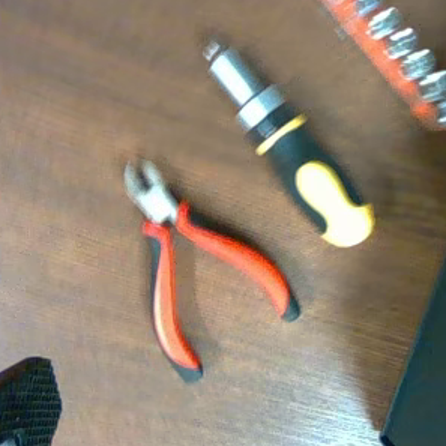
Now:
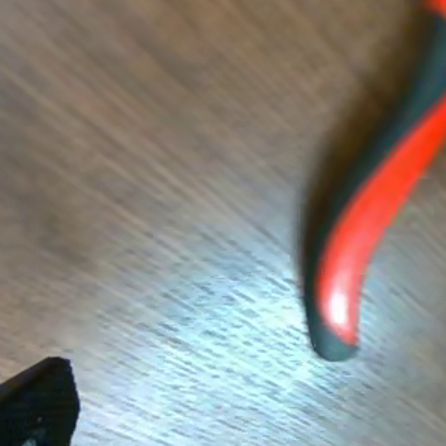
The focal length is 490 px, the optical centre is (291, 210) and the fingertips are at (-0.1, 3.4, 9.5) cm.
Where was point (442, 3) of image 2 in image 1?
[144, 231]
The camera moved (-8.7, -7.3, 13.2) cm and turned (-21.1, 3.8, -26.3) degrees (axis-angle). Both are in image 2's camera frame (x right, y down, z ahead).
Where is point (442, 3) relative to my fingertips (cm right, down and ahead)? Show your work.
Match in image 1: (144, 231)
Lens distortion: small
With the camera's turn undone = (144, 231) rotated by (21.1, -3.8, 26.3) degrees = (145, -36)
Parallax in x = 145 - 442 = -297 px
Pixels from centre = 145 - 291 = -146 px
Depth = (focal length · move right - pixels from centre · move ahead) / parallax = (490 · (-8.7) - (-146) · 13.2) / (-297) = (-4263 - (-1927.2)) / (-297) = -2335.8 / (-297) = 7.9 cm
Right of the camera = (x - centre x) · depth / focal length = (442 - 291) · 7.9 / 490 = 2.4 cm
Down from the camera = (y - centre y) · depth / focal length = (3 - 210) · 7.9 / 490 = -3.3 cm
Offset = (right, down, depth) - fingertips = (2.4, -3.3, 7.9) - (-0.1, 3.4, 9.5) = (2.5, -6.7, -1.6) cm
Between the fingers? no
